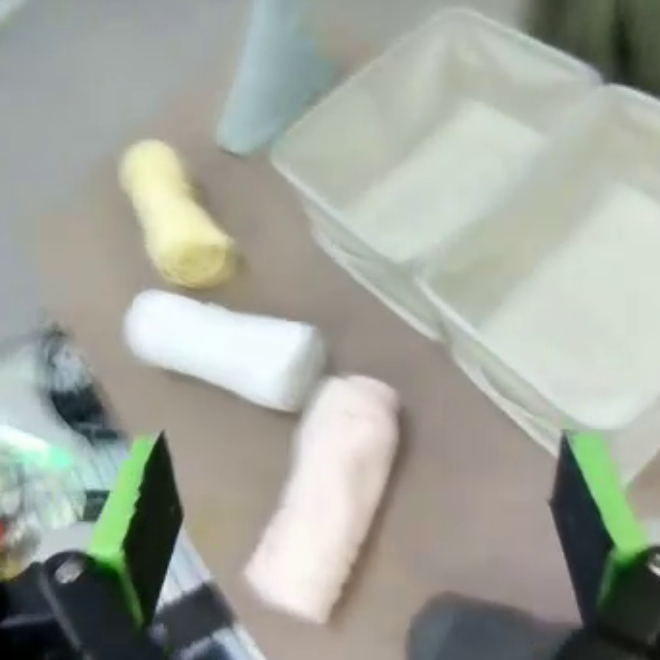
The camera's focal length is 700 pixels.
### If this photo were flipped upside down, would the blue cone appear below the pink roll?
Yes.

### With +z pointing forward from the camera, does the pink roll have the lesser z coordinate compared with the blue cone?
Yes.

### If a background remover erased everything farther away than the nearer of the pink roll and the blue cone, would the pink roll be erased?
No.

